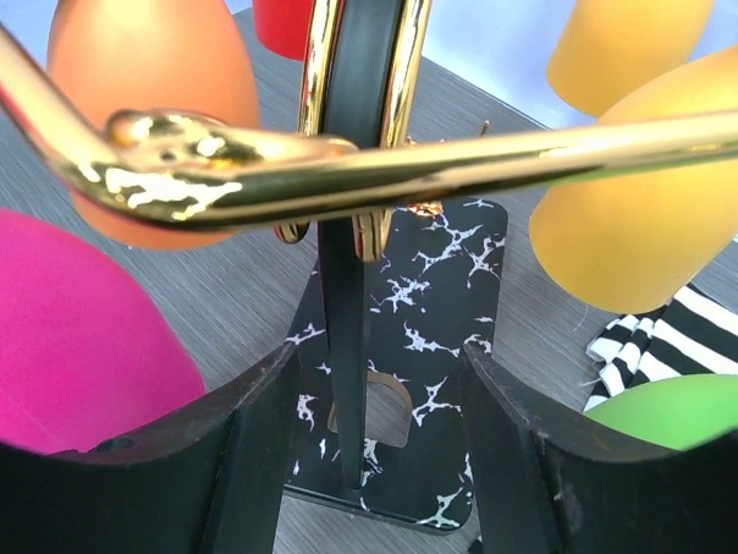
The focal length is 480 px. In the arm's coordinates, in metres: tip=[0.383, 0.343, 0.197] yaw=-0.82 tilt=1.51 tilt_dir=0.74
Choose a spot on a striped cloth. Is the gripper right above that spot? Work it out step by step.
Striped cloth: pixel (690, 336)
Where the gripper would land: (377, 356)
Error right in the picture ≈ 0.244 m
Error up in the picture ≈ 0.114 m
Picture right, in the arm's axes = (cos(yaw), sin(yaw)) = (cos(-0.82), sin(-0.82)) = (0.682, -0.731)
Picture up, in the arm's axes = (-sin(yaw), cos(yaw)) = (0.731, 0.682)
Move = error right × picture right + error up × picture up = 0.244 × (0.682, -0.731) + 0.114 × (0.731, 0.682) = (0.250, -0.101) m
New position = tip + move = (0.383, 0.343) + (0.250, -0.101) = (0.633, 0.242) m
Distance to move = √(0.250² + (-0.101)²) = 0.270 m
Lined up (within 0.02 m)? 0.270 ≥ 0.02, so no
